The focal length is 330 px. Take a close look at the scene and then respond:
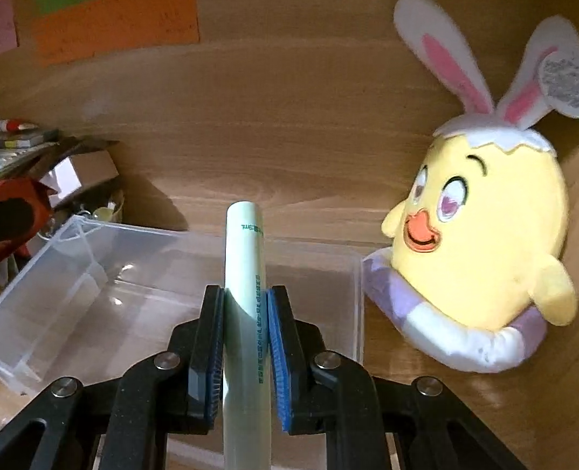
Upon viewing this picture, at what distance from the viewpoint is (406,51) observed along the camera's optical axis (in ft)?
0.788

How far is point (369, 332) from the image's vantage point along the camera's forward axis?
0.277 metres

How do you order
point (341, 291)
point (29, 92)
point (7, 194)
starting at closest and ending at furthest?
point (7, 194), point (341, 291), point (29, 92)

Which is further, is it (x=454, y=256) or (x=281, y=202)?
(x=281, y=202)

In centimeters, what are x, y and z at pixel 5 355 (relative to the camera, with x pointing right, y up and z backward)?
(-21.4, -10.0, -17.5)

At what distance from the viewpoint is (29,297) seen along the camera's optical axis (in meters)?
0.208

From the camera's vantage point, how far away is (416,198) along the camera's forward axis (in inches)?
9.35

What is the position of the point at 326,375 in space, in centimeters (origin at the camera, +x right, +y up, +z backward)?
(1.0, -3.4, -7.6)

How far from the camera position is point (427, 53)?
0.722ft

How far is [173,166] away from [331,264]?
0.660 ft

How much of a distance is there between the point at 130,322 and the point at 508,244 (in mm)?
303

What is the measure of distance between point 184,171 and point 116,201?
8.1 centimetres

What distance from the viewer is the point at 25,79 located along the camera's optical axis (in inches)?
10.90

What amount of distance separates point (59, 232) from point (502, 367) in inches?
14.23

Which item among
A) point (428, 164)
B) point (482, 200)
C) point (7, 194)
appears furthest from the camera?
point (428, 164)

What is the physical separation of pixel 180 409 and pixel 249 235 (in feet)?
0.251

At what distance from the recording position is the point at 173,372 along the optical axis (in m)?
0.073

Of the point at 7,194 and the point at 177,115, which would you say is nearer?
the point at 7,194

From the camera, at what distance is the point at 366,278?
0.237 meters

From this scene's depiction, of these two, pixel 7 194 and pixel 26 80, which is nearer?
pixel 7 194

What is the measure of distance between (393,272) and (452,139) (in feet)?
0.331

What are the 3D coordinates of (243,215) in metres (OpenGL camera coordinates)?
(-0.019, 0.008, -0.135)

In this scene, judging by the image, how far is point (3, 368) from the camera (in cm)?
14.0
